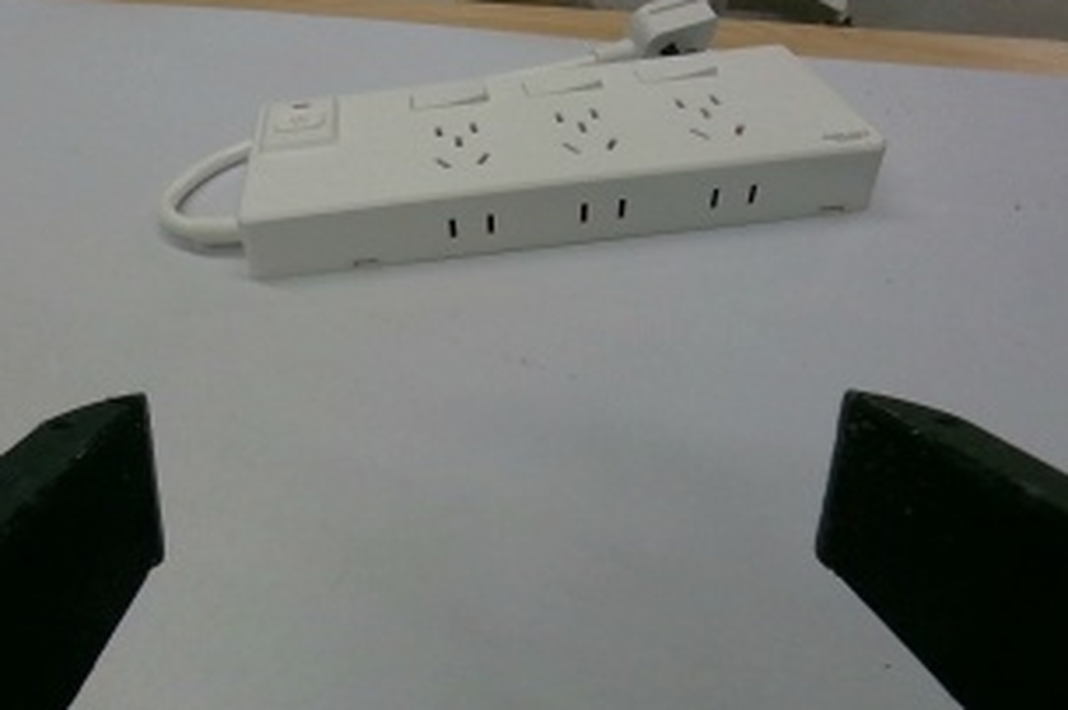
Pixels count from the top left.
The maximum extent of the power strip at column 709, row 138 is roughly 211 mm.
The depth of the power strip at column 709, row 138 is 256 mm.
